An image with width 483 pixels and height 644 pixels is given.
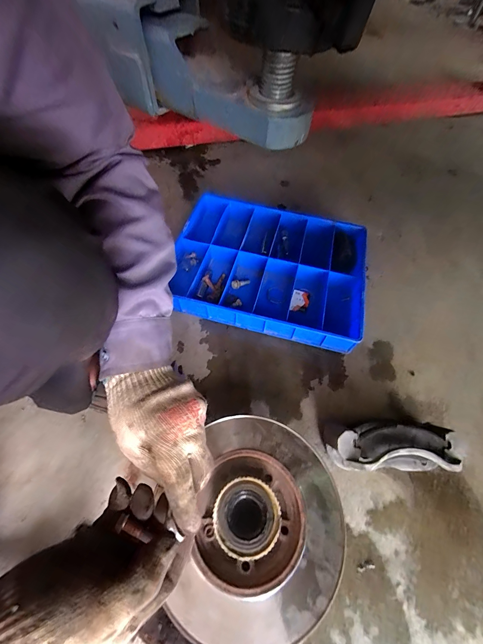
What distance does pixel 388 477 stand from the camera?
466mm

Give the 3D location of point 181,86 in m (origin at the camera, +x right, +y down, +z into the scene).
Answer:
(-0.069, -0.269, 0.314)

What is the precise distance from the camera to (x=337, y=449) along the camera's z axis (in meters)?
0.42

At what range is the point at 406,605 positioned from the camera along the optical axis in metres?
0.39

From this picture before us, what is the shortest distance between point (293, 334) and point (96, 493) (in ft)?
1.44

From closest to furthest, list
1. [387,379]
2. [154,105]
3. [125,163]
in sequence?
[125,163] → [154,105] → [387,379]

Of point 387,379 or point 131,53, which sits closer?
point 131,53

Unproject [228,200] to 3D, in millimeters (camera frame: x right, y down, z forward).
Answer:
(-36, -326, 738)

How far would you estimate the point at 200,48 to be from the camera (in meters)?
0.33

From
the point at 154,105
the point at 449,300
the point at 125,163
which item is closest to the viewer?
the point at 125,163

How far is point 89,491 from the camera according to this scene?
17.22 inches

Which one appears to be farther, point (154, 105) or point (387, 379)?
point (387, 379)

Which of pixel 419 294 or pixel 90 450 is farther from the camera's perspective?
pixel 419 294

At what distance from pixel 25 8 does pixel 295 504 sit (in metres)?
0.53

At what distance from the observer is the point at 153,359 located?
284 mm

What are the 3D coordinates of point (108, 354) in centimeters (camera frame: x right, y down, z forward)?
(-13.4, 3.3, 27.6)

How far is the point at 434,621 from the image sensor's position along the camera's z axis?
1.242ft

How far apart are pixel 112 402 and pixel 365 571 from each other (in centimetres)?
43.8

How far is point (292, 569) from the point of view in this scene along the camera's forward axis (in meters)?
0.33

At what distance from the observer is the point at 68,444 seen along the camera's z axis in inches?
18.45

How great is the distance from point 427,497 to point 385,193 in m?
0.84

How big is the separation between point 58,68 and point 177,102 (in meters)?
0.17

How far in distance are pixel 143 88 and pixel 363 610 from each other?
0.75 metres
